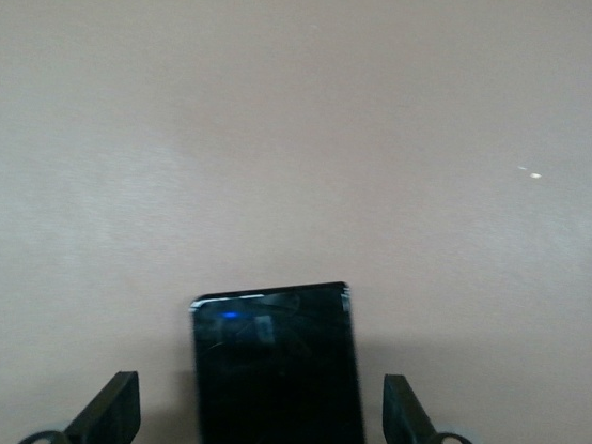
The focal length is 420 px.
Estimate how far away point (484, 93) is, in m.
0.226
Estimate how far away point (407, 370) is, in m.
0.199
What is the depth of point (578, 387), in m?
0.210
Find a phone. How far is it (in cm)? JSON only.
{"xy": [279, 398], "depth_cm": 17.1}
